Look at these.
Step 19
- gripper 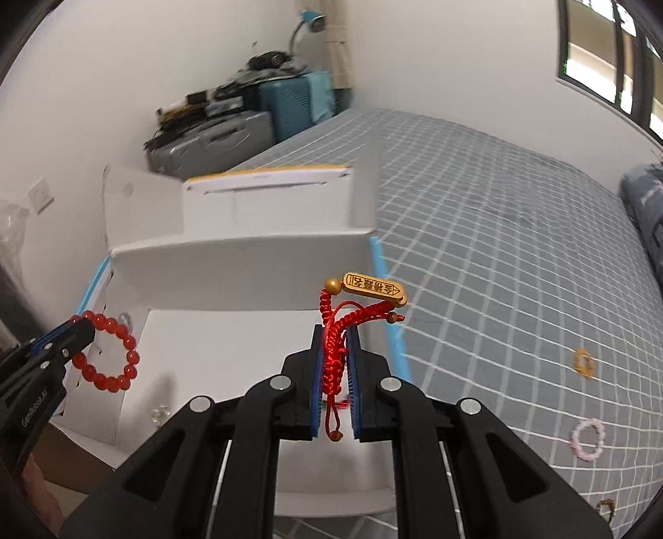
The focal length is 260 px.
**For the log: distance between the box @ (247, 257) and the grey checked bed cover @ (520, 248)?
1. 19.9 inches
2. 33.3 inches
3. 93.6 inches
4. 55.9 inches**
1

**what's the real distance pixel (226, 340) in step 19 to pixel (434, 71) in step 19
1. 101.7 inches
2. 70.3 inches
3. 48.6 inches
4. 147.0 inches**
3

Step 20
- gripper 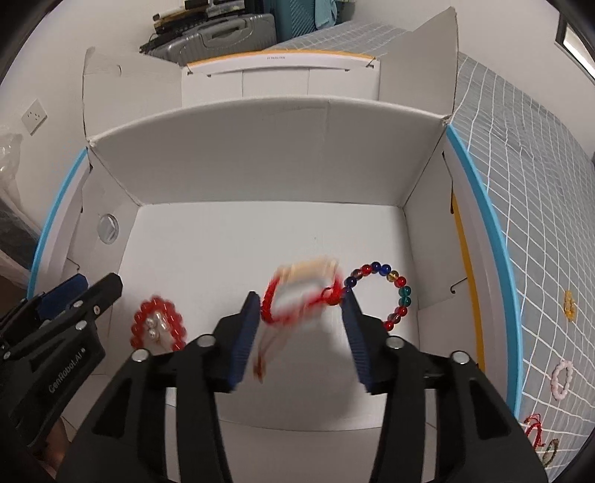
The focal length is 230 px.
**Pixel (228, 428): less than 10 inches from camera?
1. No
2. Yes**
2

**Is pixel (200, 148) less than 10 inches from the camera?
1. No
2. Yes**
2

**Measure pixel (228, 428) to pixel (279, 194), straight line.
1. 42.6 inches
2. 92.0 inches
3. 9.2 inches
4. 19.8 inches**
3

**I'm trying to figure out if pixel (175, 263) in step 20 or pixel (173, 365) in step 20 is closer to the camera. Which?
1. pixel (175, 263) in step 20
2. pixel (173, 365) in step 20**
2

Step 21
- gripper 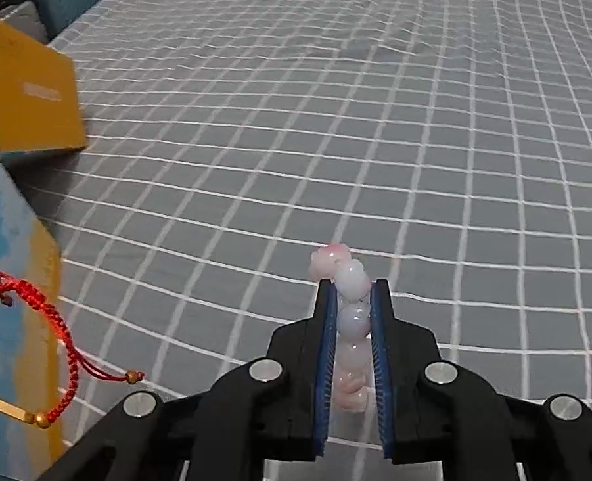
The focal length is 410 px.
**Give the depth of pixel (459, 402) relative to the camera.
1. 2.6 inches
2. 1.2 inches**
1

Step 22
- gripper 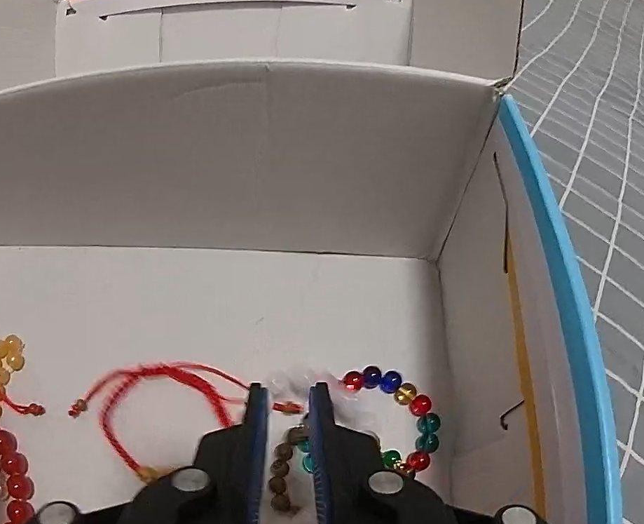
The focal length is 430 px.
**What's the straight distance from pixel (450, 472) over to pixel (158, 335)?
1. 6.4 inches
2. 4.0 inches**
1

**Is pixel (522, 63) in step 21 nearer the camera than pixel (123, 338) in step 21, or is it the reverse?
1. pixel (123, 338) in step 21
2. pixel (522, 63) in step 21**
1

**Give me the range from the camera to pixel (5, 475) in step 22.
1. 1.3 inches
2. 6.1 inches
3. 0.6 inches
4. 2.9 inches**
2

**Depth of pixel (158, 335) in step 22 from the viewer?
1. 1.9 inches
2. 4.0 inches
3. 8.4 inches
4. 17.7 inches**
3

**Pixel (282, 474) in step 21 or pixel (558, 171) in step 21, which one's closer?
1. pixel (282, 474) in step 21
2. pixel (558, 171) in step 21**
1

